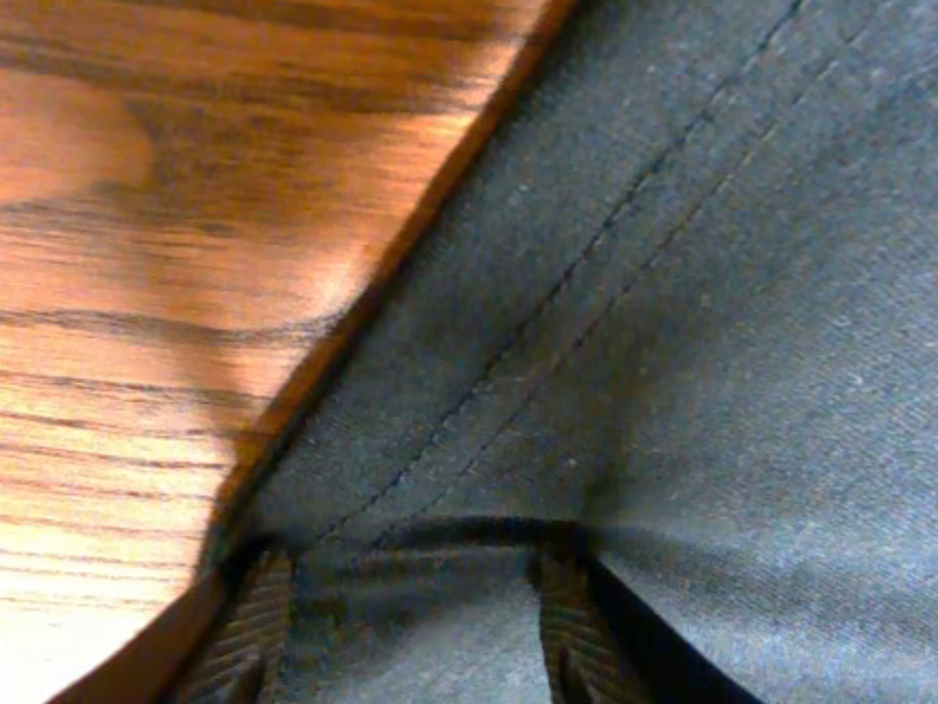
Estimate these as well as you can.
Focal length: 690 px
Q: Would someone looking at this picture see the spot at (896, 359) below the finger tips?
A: no
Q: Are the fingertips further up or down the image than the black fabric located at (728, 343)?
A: down
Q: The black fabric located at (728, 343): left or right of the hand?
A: right
